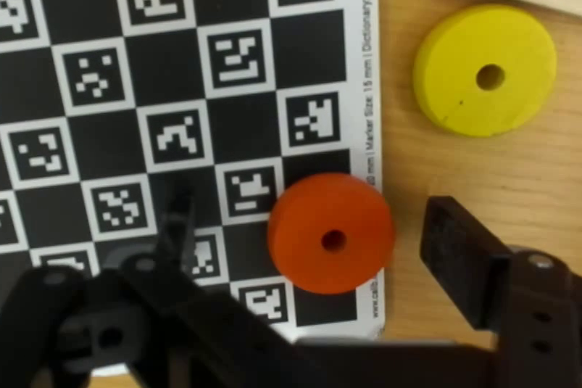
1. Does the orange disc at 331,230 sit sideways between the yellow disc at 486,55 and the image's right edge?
no
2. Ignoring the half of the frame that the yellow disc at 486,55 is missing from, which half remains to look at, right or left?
right
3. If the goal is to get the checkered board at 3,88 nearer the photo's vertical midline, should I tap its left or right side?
left
